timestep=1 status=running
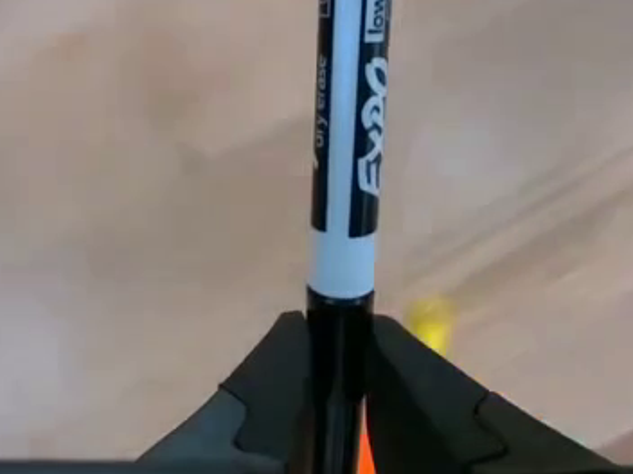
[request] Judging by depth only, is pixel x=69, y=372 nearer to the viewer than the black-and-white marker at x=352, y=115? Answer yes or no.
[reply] no
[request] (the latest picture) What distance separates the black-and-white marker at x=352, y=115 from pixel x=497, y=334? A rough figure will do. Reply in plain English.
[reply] Pixel x=497, y=334 lies at a distance from the black-and-white marker at x=352, y=115 of about 11 cm.
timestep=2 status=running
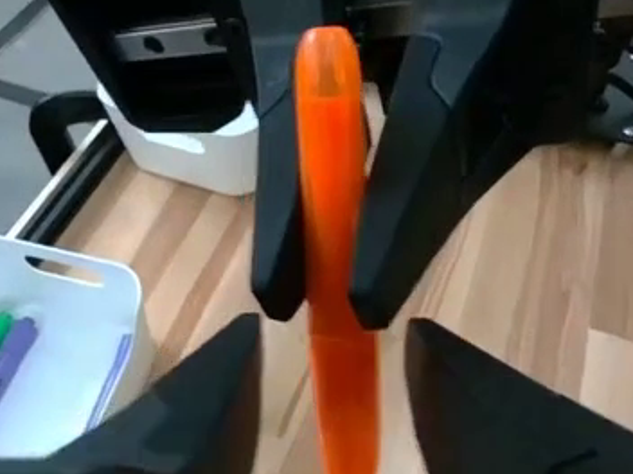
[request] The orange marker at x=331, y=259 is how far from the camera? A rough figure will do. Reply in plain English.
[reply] The distance from the camera to the orange marker at x=331, y=259 is 10 cm.
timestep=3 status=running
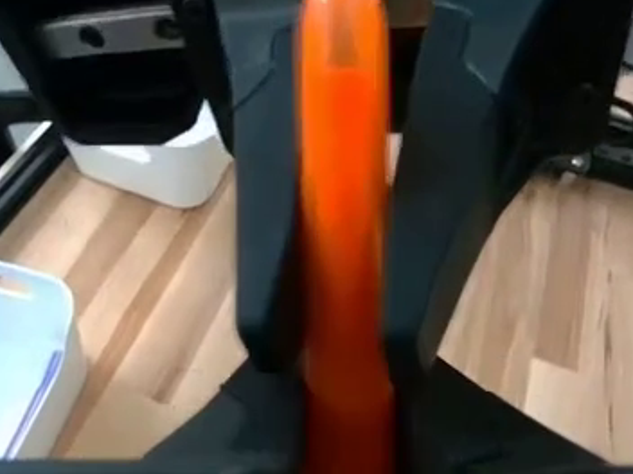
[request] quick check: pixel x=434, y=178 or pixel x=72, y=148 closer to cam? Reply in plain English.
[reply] Of pixel x=72, y=148 and pixel x=434, y=178, the one nearer the lens is pixel x=434, y=178.
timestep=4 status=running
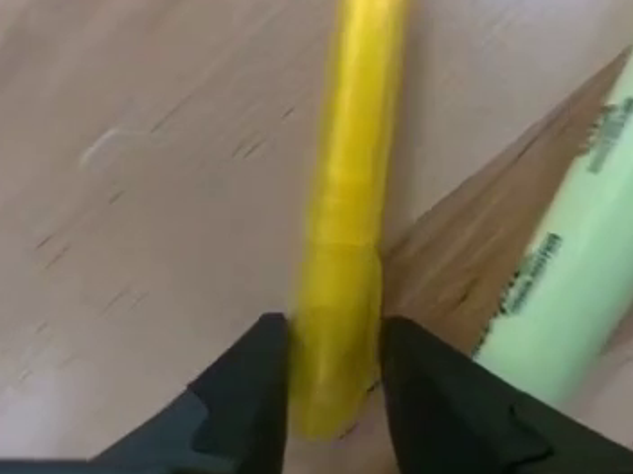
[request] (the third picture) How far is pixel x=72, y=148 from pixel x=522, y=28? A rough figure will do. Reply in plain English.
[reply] The estimated distance from pixel x=522, y=28 to pixel x=72, y=148 is 44 cm.
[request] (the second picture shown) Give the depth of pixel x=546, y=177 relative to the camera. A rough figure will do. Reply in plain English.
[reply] The estimated depth of pixel x=546, y=177 from the camera is 51 cm.
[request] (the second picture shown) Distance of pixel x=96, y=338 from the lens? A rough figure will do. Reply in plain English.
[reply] The distance from the camera to pixel x=96, y=338 is 41 cm.
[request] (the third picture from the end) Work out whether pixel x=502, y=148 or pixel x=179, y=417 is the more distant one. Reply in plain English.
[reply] Of pixel x=502, y=148 and pixel x=179, y=417, the camera is farther from pixel x=502, y=148.
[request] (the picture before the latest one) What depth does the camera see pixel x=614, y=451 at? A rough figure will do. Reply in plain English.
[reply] The estimated depth of pixel x=614, y=451 from the camera is 39 cm.
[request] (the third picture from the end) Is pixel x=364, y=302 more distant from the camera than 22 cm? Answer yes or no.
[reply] no
